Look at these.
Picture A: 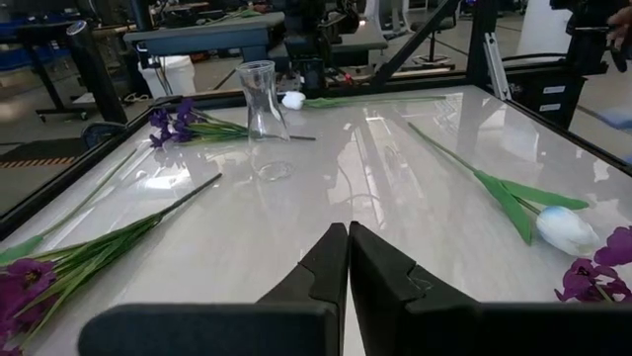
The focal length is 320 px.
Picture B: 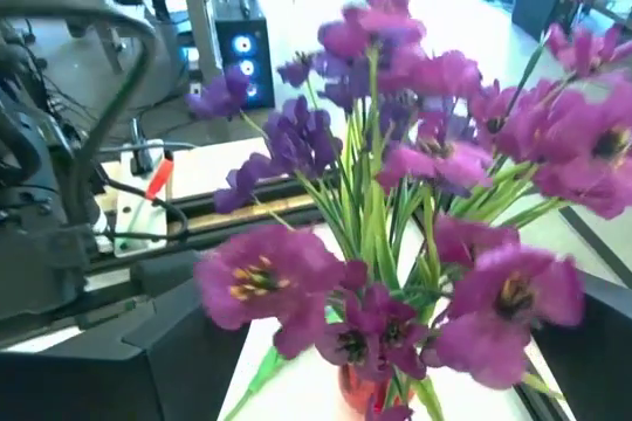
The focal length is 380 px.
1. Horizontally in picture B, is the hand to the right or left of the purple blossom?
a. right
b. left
a.
